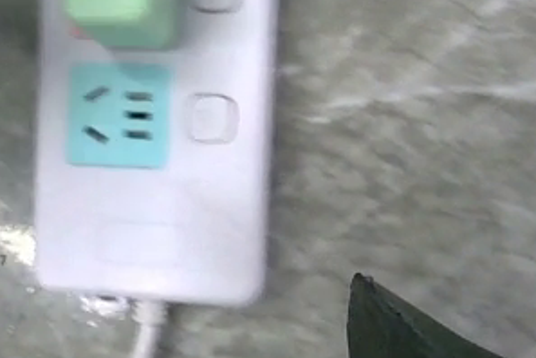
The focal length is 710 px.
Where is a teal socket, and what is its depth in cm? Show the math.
Pixel: (120, 118)
Endpoints: (116, 168), (119, 65)
Apparent size = √((119 − 116)² + (168 − 65)²) = 103 px
True size ≈ 3.4 cm
Depth = focal length × true size ÷ apparent size = 710 × 3.4 ÷ 103 = 23.4 cm
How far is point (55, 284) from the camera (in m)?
0.241
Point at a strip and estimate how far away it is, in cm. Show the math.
Pixel: (156, 239)
Endpoints: (35, 150), (269, 184)
Apparent size = √((269 − 35)² + (184 − 150)²) = 236 px
True size ≈ 7.9 cm
Depth = focal length × true size ÷ apparent size = 710 × 7.9 ÷ 236 = 23.8 cm
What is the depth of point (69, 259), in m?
0.240
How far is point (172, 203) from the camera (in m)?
0.234
